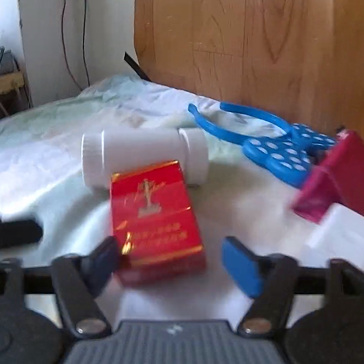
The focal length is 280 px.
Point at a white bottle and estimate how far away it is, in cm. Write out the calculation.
Pixel: (140, 159)
Edge pixels: (81, 157), (208, 152)
Span in pixels = √((208 - 81)² + (157 - 152)²) = 127 px
Real span ≈ 10.1 cm
Depth = focal length × real span / span in pixels = 280 × 10.1 / 127 = 22.3 cm
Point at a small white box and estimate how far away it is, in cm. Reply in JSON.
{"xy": [344, 239], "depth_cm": 15.5}
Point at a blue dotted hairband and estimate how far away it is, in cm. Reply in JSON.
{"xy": [273, 144], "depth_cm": 28.5}
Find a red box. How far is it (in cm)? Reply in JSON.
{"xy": [156, 219], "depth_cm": 16.3}
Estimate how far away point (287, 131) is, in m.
0.34
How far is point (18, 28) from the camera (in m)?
0.56
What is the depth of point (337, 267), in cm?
7.8
